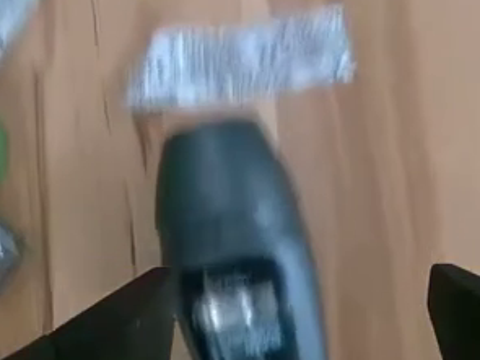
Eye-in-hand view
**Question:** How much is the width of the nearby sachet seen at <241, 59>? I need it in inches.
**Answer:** 1.2 inches

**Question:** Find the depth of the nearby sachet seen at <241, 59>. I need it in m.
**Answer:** 0.202 metres

